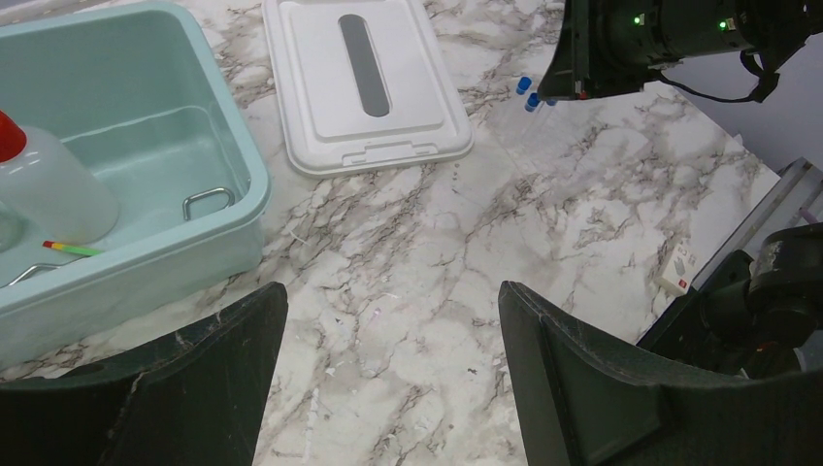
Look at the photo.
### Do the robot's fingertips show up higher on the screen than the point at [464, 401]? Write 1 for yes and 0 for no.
1

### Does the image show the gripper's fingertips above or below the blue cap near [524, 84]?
below

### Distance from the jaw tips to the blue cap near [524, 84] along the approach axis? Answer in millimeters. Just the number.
332

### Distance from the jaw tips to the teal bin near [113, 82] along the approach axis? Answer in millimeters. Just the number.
254

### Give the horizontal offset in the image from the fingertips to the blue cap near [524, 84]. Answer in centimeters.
right 12.7

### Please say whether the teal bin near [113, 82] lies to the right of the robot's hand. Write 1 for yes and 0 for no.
0

